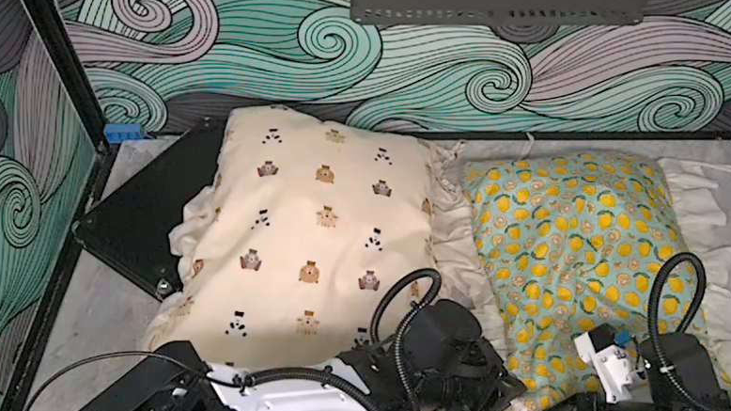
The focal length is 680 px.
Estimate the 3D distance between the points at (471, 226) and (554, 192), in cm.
13.5
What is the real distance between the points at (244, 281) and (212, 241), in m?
0.09
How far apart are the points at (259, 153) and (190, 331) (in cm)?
28.1
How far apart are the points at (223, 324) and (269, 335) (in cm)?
6.1
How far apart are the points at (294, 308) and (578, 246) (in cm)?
40.9
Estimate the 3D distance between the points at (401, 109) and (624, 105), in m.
0.40
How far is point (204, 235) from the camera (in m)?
0.94
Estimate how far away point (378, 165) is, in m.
1.03
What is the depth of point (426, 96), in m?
1.22
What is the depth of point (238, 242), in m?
0.91
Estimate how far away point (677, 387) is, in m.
0.65
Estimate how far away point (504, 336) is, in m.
0.90
